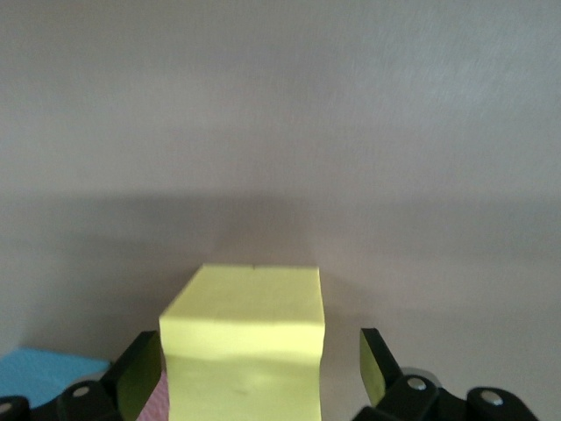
tool tip to the yellow block at (246, 337) (centimetres): 5
